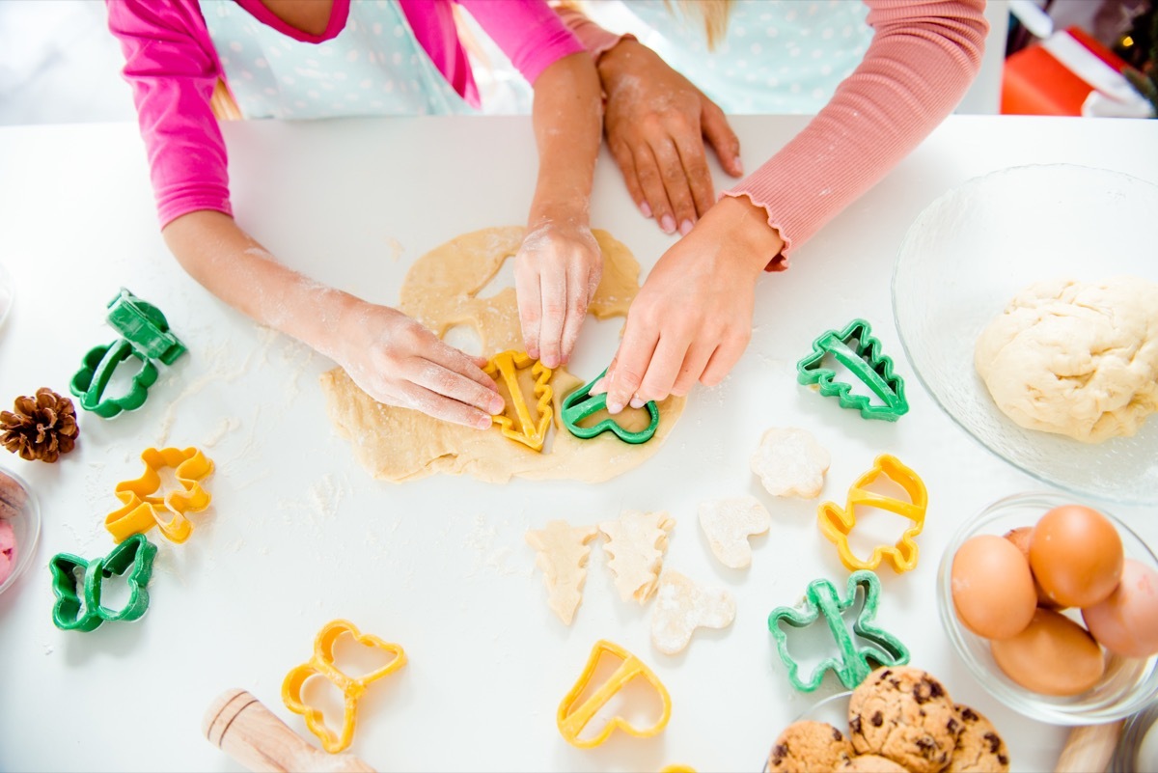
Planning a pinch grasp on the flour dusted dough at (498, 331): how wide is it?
22.6 centimetres
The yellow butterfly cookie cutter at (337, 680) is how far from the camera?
53.8 centimetres
